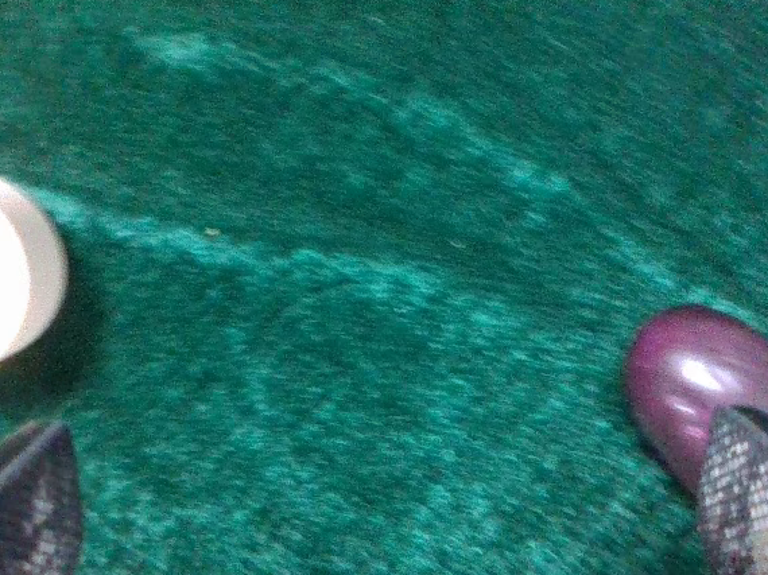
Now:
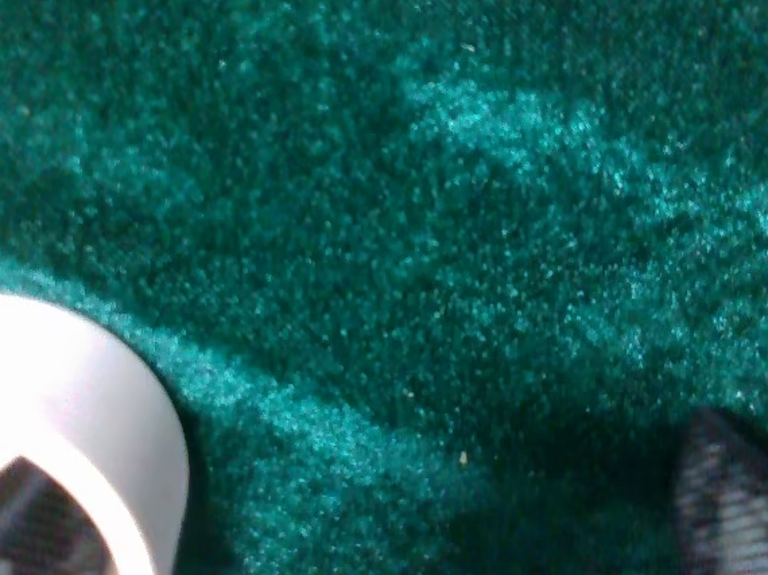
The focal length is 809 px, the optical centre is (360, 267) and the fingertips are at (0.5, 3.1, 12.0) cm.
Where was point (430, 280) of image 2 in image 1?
[175, 141]
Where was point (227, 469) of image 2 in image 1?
[91, 264]
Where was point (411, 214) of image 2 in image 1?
[155, 107]
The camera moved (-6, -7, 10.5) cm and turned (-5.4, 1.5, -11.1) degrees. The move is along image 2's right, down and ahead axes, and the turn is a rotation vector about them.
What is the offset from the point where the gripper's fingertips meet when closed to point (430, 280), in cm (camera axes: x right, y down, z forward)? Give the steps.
Match in image 1: (175, 141)
Lens distortion: small
With the camera's turn undone = (175, 141) rotated by (5.4, -1.5, 11.1) degrees = (185, 24)
Parallax in y = 24 - 280 = -256 px
Pixels from centre = 24 - 267 = -243 px
Depth = (focal length · move down - pixels from centre · move ahead) / parallax = (809 · (-7) - (-243) · 10.5) / (-256) = (-5663 - (-2551.5)) / (-256) = -3111.5 / (-256) = 12.2 cm
Right of the camera = (x - centre x) · depth / focal length = (430 - 360) · 12.2 / 809 = 1.1 cm
Down from the camera = (y - centre y) · depth / focal length = (280 - 267) · 12.2 / 809 = 0.2 cm
From the fingertips = (right, down, depth) - fingertips = (1.1, 0.2, 12.2) - (0.5, 3.1, 12.0) = (0.6, -2.9, 0.2) cm
Between the fingers? no
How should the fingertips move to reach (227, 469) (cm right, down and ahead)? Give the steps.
Match in image 1: (91, 264)
Lens distortion: small
With the camera's turn undone = (91, 264) rotated by (5.4, -1.5, 11.1) degrees = (78, 133)
Parallax in y = 133 - 469 = -336 px
Pixels from centre = 133 - 267 = -134 px
Depth = (focal length · move down - pixels from centre · move ahead) / parallax = (809 · (-7) - (-134) · 10.5) / (-336) = (-5663 - (-1407)) / (-336) = -4256 / (-336) = 12.7 cm
Right of the camera = (x - centre x) · depth / focal length = (227 - 360) · 12.7 / 809 = -2.1 cm
Down from the camera = (y - centre y) · depth / focal length = (469 - 267) · 12.7 / 809 = 3.2 cm
From the fingertips = (right, down, depth) - fingertips = (-2.1, 3.2, 12.7) - (0.5, 3.1, 12.0) = (-2.6, 0.1, 0.7) cm
Between the fingers? maybe
